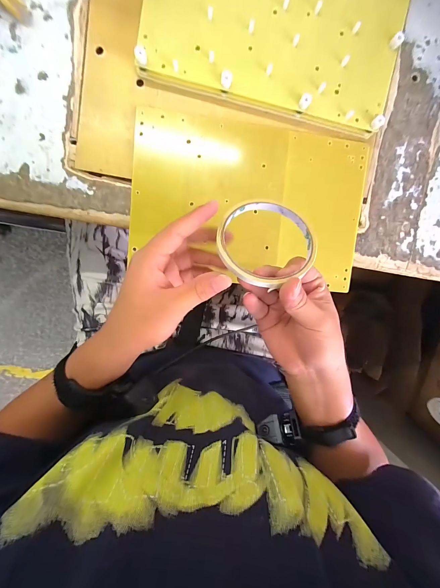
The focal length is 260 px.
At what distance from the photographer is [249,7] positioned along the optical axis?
28.4cm

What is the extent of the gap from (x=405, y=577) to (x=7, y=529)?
25.5 centimetres

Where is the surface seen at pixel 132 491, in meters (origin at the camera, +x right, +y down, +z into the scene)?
(-0.064, 0.146, 0.189)

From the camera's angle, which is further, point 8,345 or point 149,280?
point 8,345

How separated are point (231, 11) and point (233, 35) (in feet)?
0.075

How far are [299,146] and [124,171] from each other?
0.221 metres

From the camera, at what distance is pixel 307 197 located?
0.335 meters

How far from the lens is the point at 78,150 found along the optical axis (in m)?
0.304

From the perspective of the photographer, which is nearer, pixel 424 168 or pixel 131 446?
pixel 131 446

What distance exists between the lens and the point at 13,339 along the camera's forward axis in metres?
1.026

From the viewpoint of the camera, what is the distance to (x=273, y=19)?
0.288 m

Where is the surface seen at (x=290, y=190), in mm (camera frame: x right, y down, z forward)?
(91, -134, 331)

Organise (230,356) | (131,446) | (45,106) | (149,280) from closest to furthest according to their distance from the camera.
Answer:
1. (149,280)
2. (131,446)
3. (45,106)
4. (230,356)

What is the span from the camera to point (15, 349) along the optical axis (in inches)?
40.67

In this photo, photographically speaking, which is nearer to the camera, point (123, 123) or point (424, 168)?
point (123, 123)

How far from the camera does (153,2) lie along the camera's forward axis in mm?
275

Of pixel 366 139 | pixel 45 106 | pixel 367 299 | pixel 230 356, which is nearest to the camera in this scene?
pixel 45 106

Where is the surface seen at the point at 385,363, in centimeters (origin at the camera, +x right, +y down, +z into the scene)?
(57.2, 23.9, 88.6)

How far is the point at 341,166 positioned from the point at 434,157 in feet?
0.438

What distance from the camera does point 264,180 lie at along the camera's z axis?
326 mm

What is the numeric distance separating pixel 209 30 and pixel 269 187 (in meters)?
0.178

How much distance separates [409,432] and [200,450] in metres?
0.870

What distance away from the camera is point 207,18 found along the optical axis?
282 mm
